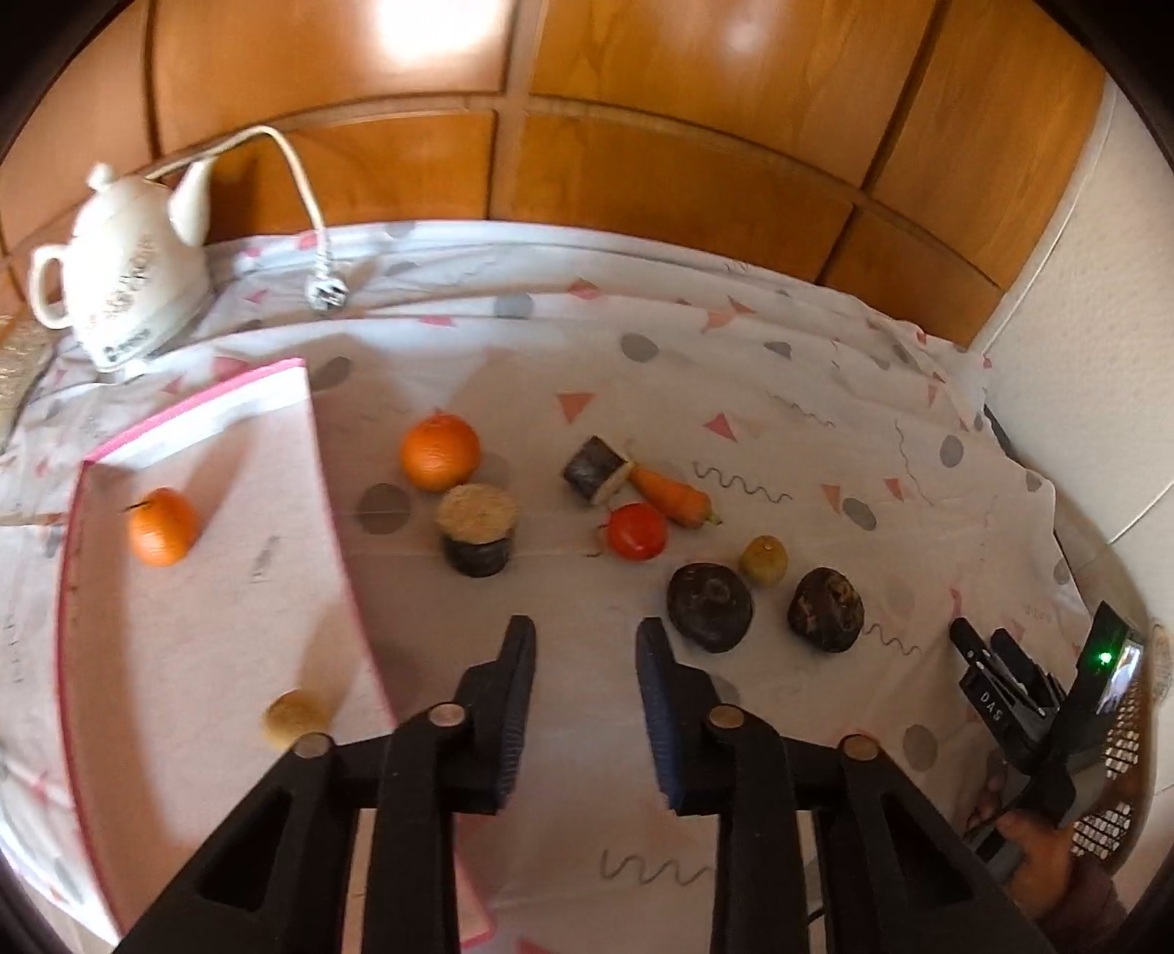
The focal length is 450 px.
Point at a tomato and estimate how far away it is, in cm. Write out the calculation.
Location: (637, 532)
Opposite edges: (602, 532), (668, 532)
Span in pixels = 668 - 602 = 66 px
Physical span ~ 3.2 cm
Depth = focal length * physical span / span in pixels = 450 * 3.2 / 66 = 21.8 cm
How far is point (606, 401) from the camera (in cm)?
28.2
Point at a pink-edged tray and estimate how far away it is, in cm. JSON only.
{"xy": [221, 411], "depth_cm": 20.4}
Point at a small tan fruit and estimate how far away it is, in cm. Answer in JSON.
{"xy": [296, 719], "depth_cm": 12.7}
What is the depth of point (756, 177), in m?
0.34
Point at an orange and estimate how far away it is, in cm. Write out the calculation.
Location: (441, 451)
Opposite edges: (403, 471), (476, 434)
Span in pixels = sqrt((476 - 403)**2 + (471 - 434)**2) = 82 px
Physical span ~ 3.9 cm
Depth = focal length * physical span / span in pixels = 450 * 3.9 / 82 = 21.4 cm
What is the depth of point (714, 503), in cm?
25.5
